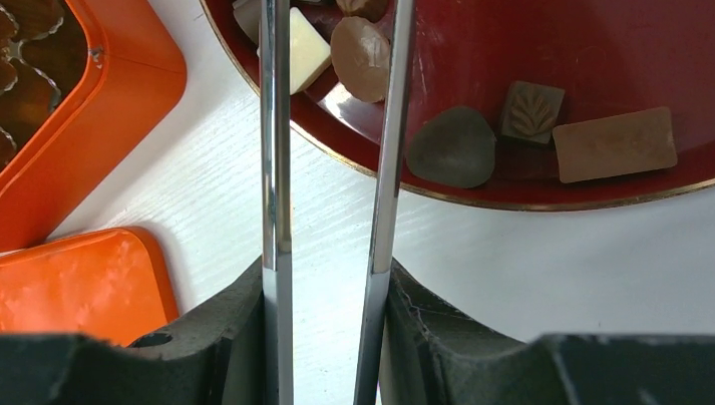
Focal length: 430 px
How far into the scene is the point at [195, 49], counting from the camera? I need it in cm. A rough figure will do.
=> 23 centimetres
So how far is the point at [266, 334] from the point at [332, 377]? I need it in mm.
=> 132 millimetres
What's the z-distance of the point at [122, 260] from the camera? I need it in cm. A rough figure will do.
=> 25 centimetres
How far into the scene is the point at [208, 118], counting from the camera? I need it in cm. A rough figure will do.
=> 23 centimetres
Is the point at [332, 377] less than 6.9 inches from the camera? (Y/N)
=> N
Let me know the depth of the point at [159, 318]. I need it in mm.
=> 244 millimetres
